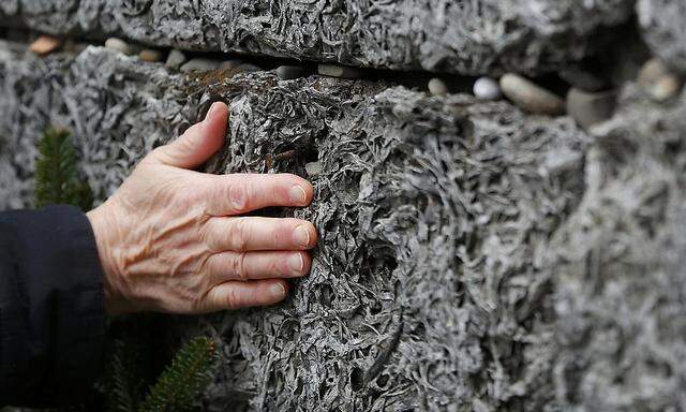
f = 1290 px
Question: If you measured straight from the spot at pixel column 330, row 311 to the small pebble seen at column 531, row 96 with a ruler, what would you get? Roughly is fine.
Answer: 296mm

Question: is the spot at pixel column 643, row 292 behind the spot at pixel column 357, row 127 depth-wise
Return a boolean.
Answer: false

Question: For this image, determine the depth of the spot at pixel column 521, row 303. Roughly is fine.
Answer: 958mm

